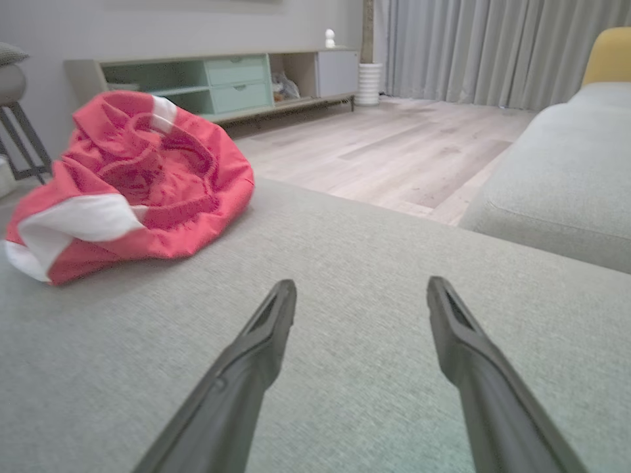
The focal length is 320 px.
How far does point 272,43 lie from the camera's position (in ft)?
8.730

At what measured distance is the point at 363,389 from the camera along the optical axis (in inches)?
6.36

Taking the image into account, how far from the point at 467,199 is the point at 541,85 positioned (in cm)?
247.8

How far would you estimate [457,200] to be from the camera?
4.205ft

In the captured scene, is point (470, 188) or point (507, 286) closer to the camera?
point (507, 286)

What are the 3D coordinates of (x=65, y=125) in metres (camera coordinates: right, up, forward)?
(-1.311, 0.583, 1.881)

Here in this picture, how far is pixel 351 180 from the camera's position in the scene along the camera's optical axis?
5.034 ft

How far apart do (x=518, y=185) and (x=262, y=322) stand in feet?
1.733

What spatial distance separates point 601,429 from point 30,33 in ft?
7.789

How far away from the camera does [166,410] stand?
16.9cm

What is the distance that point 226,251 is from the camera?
0.984 feet

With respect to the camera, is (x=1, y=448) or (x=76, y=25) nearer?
(x=1, y=448)

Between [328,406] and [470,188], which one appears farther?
[470,188]

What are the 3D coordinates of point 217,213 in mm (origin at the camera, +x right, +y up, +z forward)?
(-94, 22, 332)

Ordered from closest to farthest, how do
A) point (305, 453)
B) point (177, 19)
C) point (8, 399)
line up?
point (305, 453)
point (8, 399)
point (177, 19)

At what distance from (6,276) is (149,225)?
0.439 ft

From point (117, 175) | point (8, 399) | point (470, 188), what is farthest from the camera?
point (470, 188)

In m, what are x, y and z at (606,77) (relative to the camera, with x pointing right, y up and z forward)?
(1.935, 1.082, 1.965)

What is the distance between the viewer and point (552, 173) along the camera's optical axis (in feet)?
1.611

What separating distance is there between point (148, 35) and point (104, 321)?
2.323 metres

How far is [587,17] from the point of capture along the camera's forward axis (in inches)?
96.88

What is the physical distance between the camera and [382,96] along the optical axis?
152.88 inches

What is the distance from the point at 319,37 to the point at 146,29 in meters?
1.481
